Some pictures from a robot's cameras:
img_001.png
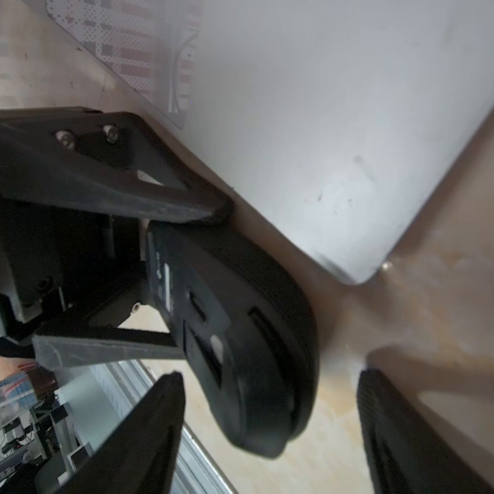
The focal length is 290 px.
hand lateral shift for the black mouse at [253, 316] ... 0.004 m left
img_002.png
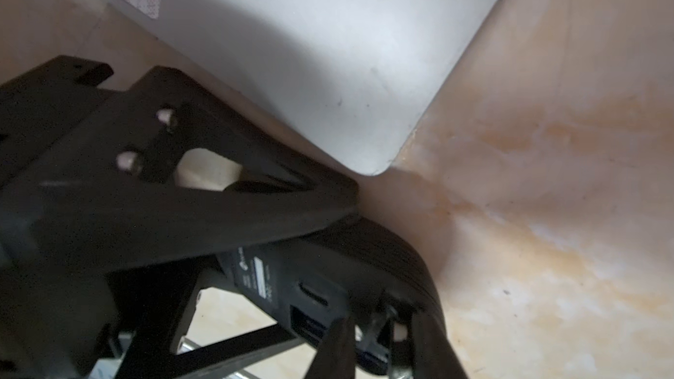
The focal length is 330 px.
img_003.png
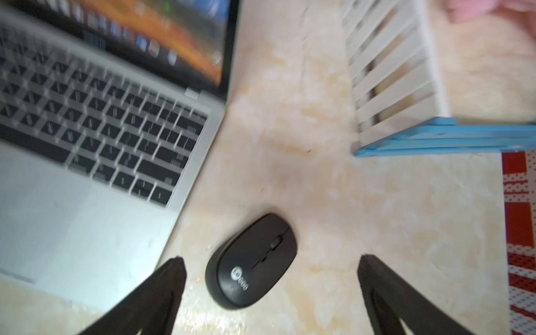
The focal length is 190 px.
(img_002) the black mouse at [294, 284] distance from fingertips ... 0.035 m
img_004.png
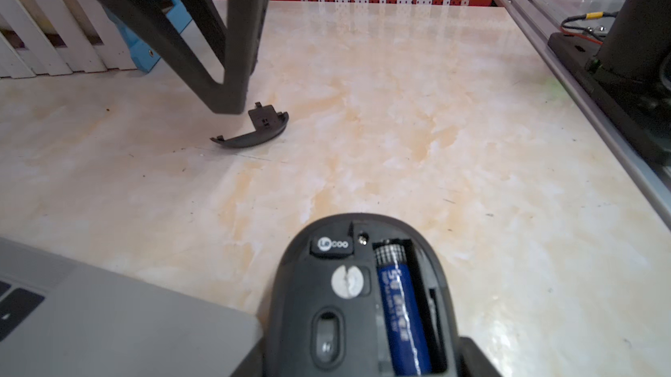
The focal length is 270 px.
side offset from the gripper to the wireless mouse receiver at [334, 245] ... 0.010 m left
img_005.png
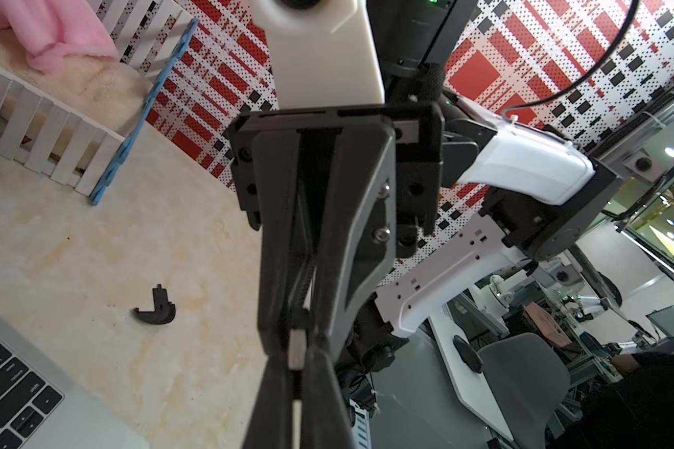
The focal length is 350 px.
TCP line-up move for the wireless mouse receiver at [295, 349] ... 0.001 m right, then 0.009 m up
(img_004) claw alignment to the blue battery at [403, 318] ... 0.012 m right, then 0.023 m up
